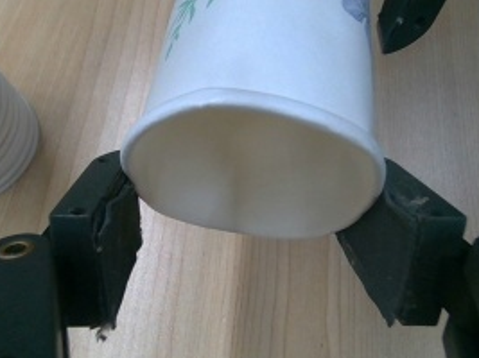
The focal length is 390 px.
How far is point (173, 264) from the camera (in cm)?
18.2
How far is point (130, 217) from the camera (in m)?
0.09
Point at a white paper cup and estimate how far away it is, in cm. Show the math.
Location: (253, 160)
Edges: (148, 103), (372, 103)
Apparent size = 372 − 148 = 224 px
Real size ≈ 4.4 cm
Depth = focal length × real size ÷ apparent size = 390 × 4.4 ÷ 224 = 7.7 cm
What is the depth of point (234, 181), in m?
0.09
